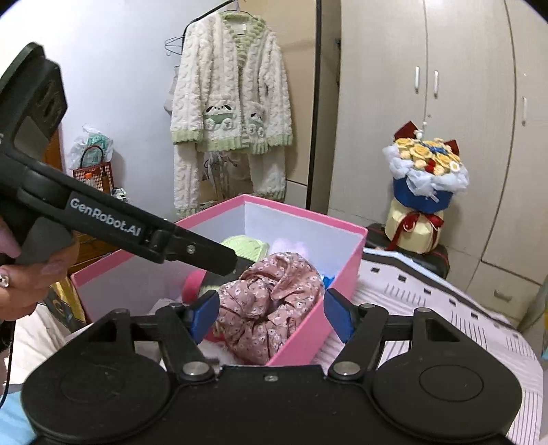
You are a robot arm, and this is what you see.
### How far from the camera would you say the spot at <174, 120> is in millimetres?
~861mm

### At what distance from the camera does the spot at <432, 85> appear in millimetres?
~641mm

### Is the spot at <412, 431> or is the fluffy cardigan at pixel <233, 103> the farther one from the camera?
the fluffy cardigan at pixel <233, 103>

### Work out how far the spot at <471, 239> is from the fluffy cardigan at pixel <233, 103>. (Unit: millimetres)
~1072mm

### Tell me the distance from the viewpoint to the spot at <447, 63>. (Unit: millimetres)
~566mm

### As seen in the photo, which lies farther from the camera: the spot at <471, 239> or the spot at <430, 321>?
the spot at <471, 239>

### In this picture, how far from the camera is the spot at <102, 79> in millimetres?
~966mm

